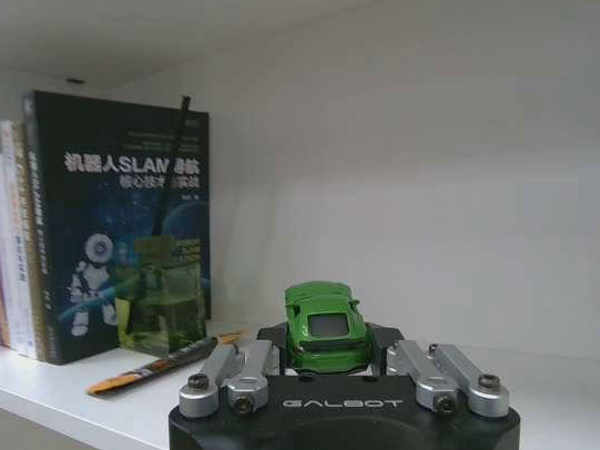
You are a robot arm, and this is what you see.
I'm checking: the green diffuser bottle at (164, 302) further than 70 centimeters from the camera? No.
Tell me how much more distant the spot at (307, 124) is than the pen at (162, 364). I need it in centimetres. Close to 8.6 centimeters.
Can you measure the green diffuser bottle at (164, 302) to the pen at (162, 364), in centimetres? It's about 5.8 centimeters.
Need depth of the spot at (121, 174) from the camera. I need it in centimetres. Somewhere near 46.0 centimeters.
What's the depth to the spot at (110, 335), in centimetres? Maybe 44.8 centimeters.
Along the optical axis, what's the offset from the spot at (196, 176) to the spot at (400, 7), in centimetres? -13.2 centimeters, approximately.
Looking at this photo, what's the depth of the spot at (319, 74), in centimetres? About 44.3 centimeters from the camera.
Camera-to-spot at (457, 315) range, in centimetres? 38.6 centimeters from the camera.
